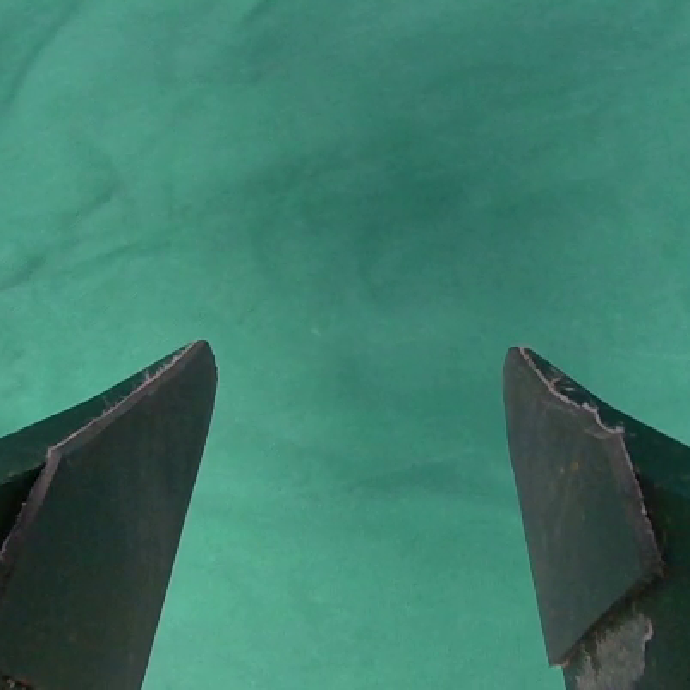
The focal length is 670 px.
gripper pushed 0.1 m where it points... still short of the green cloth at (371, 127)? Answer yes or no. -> No.
